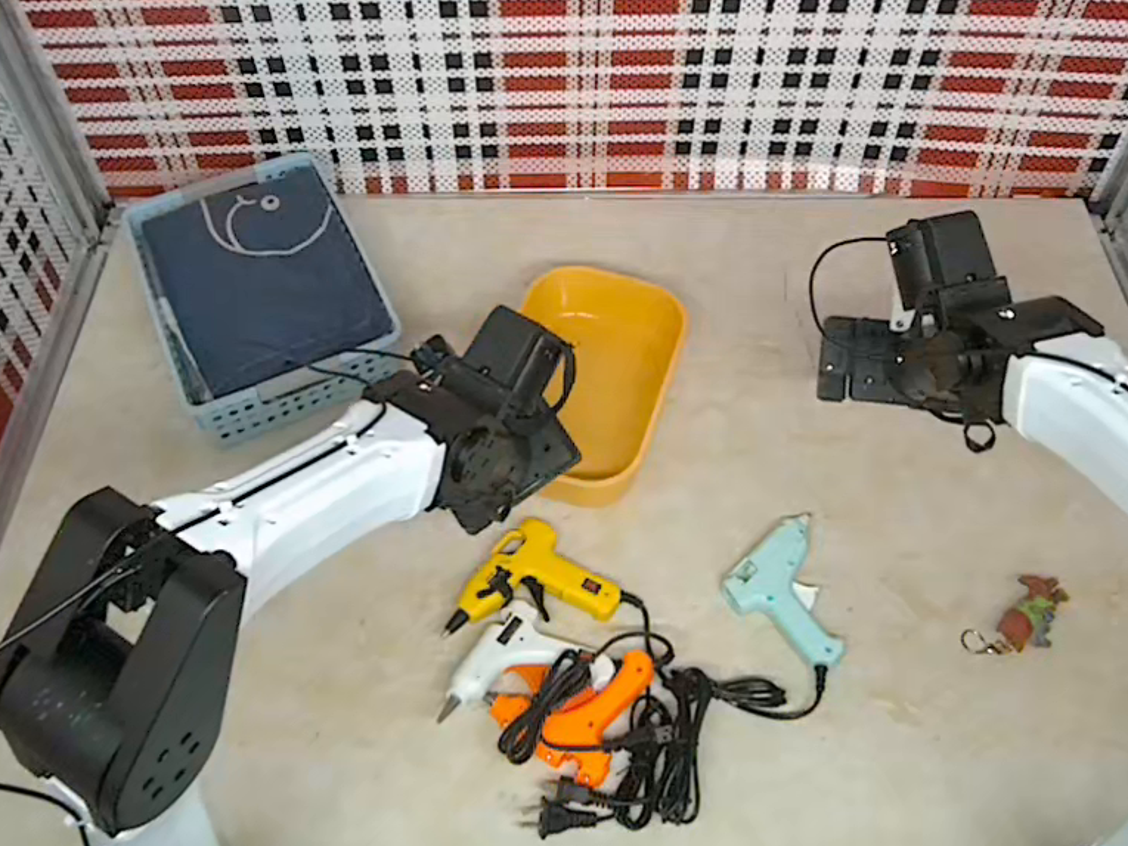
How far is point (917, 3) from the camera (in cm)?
109.5
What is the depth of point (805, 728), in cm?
85.4
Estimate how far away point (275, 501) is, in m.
0.542
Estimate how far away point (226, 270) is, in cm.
109.3
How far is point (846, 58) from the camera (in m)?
1.147
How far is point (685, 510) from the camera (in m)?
0.991
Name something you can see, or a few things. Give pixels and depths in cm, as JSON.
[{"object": "red green toy keychain", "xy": [1028, 623], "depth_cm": 90.4}, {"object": "dark blue folded cloth", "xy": [257, 281], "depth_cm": 108.2}]
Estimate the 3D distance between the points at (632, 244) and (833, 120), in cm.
26.8
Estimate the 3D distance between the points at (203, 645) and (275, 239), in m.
0.680
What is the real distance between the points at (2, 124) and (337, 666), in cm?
65.3
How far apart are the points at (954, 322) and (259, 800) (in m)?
0.620
